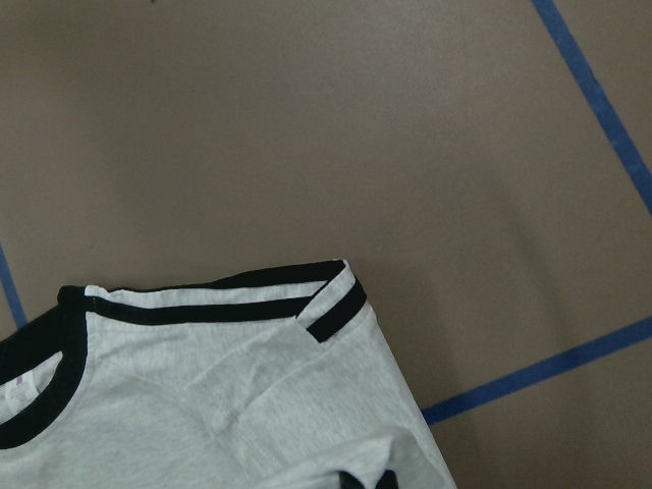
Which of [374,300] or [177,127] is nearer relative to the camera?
[374,300]

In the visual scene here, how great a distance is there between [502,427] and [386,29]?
0.242 meters

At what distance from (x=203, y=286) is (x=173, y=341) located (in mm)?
41

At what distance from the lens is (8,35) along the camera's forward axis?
0.350 meters

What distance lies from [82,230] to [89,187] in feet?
0.098

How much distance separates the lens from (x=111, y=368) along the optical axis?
31.3cm

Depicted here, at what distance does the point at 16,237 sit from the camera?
0.335 metres

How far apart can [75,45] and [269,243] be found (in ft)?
0.676

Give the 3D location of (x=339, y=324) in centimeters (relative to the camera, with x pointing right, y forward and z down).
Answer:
(0.7, 26.8, 4.6)

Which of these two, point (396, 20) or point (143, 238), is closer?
point (396, 20)

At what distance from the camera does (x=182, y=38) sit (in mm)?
318

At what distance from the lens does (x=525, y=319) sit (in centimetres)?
26.1

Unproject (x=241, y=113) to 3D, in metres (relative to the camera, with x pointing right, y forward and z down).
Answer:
(-0.055, 0.304, -0.084)

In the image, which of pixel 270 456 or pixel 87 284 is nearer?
pixel 270 456

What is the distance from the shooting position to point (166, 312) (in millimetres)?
305

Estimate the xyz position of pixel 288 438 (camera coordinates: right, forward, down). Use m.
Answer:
(-0.023, 0.283, 0.117)

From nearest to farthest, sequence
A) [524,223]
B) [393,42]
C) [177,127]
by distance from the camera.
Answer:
[524,223] → [393,42] → [177,127]

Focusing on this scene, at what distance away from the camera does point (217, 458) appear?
29.2 cm

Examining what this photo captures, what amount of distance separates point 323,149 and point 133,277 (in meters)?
0.153

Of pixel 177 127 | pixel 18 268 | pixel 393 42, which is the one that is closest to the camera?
pixel 393 42

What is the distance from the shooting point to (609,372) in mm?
250

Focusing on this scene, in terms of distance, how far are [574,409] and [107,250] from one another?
30.2 cm

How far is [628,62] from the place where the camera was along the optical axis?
0.258m
